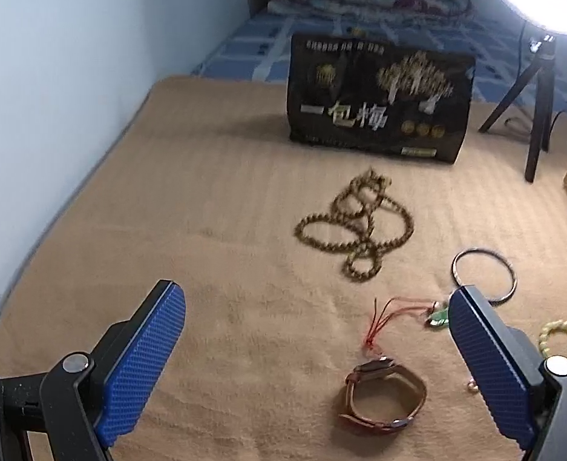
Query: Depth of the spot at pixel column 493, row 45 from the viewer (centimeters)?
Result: 95.6 centimeters
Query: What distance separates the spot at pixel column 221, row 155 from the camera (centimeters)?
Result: 47.2 centimeters
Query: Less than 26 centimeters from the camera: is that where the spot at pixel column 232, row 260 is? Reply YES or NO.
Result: NO
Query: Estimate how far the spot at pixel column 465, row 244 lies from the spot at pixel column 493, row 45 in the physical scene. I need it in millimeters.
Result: 980 millimeters
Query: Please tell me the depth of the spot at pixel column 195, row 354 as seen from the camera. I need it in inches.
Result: 11.1 inches
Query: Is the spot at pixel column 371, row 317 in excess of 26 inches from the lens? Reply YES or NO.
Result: NO
